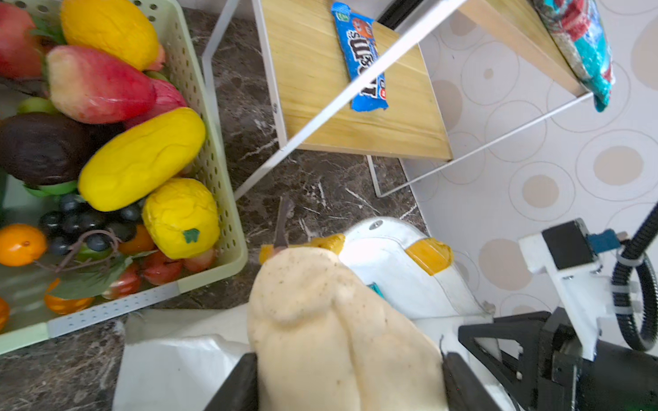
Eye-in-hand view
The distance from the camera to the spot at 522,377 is 22 cm.
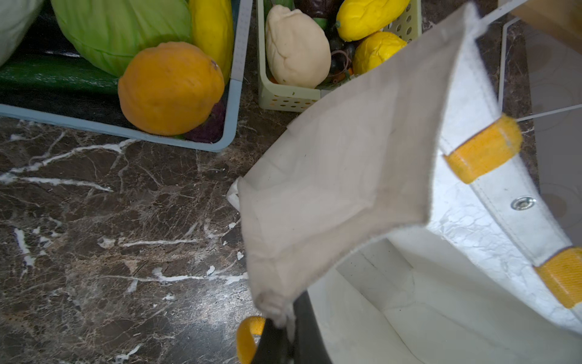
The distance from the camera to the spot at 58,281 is 22 cm.
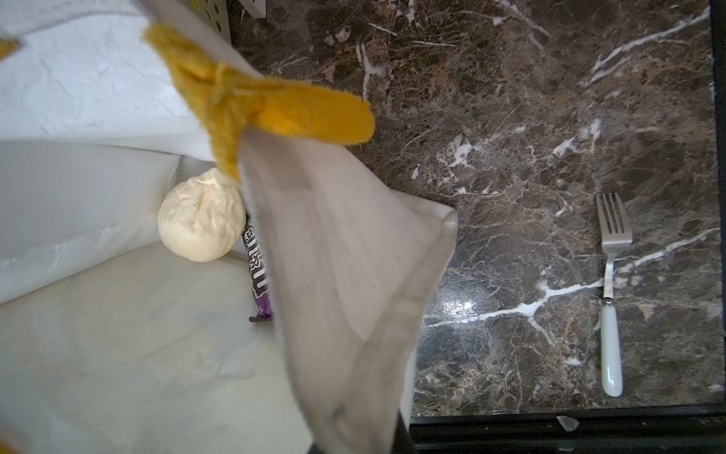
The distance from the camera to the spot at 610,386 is 24 cm.
